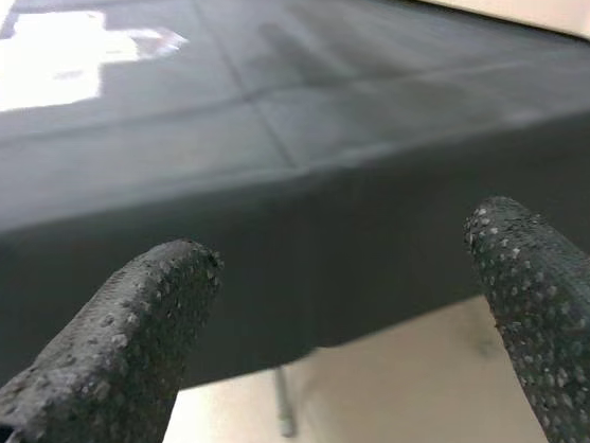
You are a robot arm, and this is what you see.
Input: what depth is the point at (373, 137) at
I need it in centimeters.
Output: roughly 22.3 cm
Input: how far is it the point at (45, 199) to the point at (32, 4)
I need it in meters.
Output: roughly 0.248 m
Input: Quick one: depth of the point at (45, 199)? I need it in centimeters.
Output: roughly 19.4 cm
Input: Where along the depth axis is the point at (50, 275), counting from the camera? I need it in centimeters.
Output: roughly 19.3 cm
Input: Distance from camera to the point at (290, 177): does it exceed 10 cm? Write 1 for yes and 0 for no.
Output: 1
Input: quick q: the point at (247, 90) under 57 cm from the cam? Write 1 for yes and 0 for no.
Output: 1
